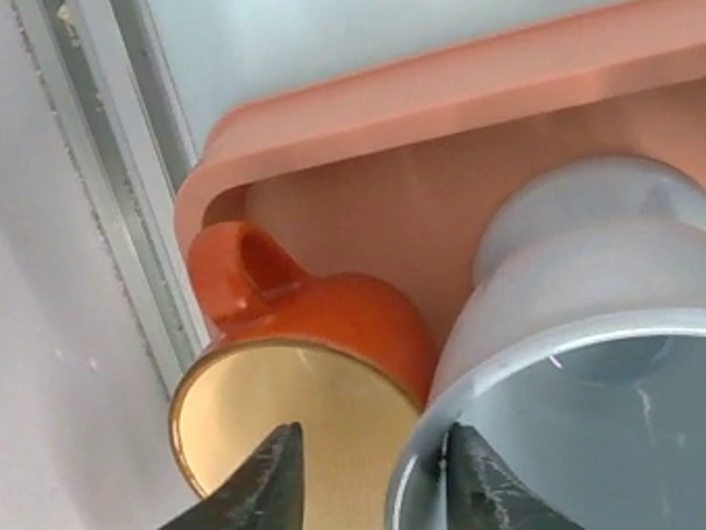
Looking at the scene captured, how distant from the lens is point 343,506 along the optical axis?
0.193 metres

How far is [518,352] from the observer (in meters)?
0.118

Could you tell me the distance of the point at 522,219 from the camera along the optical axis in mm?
196

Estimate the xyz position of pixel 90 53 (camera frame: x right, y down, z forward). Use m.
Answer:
(-0.078, -0.063, 0.252)

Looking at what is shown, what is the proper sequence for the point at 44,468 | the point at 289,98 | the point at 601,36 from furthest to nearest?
the point at 44,468, the point at 289,98, the point at 601,36

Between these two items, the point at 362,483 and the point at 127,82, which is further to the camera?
the point at 127,82

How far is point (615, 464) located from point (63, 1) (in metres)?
0.217

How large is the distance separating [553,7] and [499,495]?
135 mm

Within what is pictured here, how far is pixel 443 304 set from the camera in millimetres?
222

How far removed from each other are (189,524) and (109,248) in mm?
232

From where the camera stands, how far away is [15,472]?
253 mm

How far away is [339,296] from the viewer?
0.191 m

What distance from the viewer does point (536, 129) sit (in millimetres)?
197

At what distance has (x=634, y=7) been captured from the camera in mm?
192

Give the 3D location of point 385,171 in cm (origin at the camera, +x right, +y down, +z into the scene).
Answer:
(0.8, -2.3, 20.9)

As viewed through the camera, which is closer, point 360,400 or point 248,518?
point 248,518

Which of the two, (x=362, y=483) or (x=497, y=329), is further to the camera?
(x=362, y=483)

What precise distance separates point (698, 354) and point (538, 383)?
0.037 meters

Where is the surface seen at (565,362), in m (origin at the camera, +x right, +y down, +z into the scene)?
(0.052, 0.024, 0.196)

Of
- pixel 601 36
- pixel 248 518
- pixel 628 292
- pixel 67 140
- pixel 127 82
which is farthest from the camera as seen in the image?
pixel 67 140

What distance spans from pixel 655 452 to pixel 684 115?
7.8 centimetres

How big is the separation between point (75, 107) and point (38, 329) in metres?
0.077

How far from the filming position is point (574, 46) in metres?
0.182
